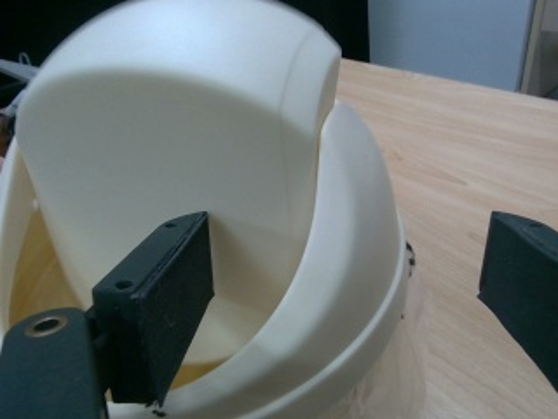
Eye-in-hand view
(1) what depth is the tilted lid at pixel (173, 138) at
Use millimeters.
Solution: about 115 millimeters
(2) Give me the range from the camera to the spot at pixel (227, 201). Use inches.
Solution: about 4.6 inches
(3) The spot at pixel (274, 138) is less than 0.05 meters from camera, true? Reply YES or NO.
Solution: NO
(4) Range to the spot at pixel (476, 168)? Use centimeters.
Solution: about 33.4 centimeters
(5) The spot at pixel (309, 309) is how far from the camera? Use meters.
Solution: about 0.096 meters
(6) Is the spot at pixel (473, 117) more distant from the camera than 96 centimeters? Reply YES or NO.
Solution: NO
